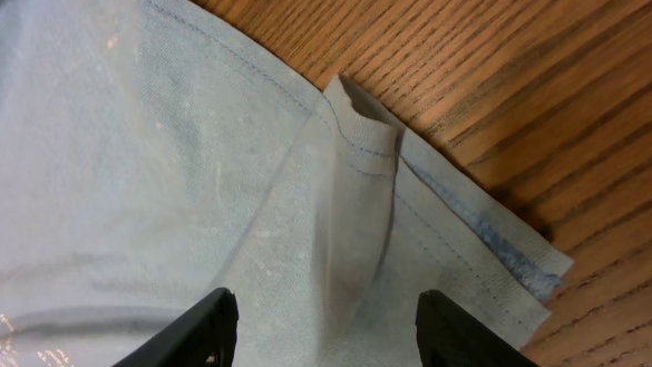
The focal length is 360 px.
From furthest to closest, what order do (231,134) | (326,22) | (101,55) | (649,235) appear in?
(101,55) → (231,134) → (326,22) → (649,235)

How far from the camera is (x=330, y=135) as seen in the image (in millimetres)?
134

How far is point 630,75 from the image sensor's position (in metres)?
0.105

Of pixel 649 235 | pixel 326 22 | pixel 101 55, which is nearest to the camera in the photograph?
pixel 649 235

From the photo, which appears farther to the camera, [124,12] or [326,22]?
[124,12]

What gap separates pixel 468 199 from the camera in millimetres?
123

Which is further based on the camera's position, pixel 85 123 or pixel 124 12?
pixel 85 123

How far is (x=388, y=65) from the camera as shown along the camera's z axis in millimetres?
130

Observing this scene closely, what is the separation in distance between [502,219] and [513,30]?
0.061 metres

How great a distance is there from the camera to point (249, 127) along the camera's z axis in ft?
0.512

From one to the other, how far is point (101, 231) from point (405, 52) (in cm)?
18.6

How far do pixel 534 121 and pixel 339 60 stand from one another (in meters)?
0.071

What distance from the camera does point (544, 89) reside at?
11.4cm

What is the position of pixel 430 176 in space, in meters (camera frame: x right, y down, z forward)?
(0.036, -0.002, 0.126)

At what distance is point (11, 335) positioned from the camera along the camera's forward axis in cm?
25.3

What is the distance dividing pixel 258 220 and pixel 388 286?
0.206 feet

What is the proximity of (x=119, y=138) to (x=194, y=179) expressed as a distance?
0.051 meters

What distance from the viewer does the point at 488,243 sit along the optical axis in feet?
0.391

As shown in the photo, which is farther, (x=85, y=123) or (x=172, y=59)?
(x=85, y=123)

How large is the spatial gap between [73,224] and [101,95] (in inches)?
3.17

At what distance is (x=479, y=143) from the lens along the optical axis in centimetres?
12.3

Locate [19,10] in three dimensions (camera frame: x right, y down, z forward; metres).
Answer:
(-0.171, -0.096, 0.198)

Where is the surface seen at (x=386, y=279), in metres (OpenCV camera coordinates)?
(0.023, 0.036, 0.138)
